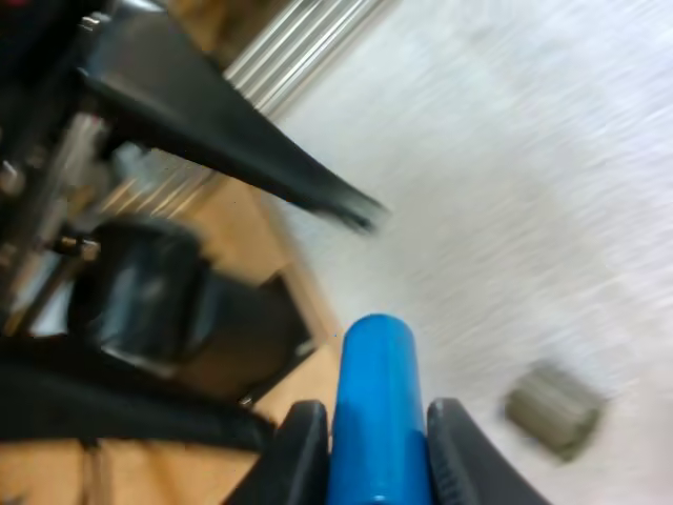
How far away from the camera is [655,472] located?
32.6 cm

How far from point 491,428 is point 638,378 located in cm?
8.6

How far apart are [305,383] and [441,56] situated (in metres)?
0.263

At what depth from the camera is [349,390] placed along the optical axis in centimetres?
11.9

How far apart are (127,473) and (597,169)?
432 mm

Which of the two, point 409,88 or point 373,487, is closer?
point 373,487

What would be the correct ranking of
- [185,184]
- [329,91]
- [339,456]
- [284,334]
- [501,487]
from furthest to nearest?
[185,184] → [329,91] → [284,334] → [339,456] → [501,487]

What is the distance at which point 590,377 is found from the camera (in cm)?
35.7

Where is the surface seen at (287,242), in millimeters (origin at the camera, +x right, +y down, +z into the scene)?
(-46, -16, 516)

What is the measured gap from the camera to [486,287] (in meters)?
0.407

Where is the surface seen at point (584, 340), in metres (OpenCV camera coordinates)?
(0.136, 0.044, 0.365)

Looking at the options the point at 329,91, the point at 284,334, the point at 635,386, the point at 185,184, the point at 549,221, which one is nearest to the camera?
the point at 635,386

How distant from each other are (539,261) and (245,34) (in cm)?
36.2

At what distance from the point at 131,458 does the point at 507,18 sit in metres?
0.456

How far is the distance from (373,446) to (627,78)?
36.9 cm

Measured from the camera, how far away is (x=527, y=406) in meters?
0.333

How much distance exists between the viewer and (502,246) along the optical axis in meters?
0.409

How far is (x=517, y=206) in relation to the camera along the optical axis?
0.411 metres

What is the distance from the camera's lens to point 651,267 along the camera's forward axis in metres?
0.356

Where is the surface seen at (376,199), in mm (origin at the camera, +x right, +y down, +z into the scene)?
(24, -47, 477)

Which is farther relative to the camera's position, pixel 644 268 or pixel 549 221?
pixel 549 221

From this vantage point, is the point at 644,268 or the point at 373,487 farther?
the point at 644,268

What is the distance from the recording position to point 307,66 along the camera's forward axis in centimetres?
55.4
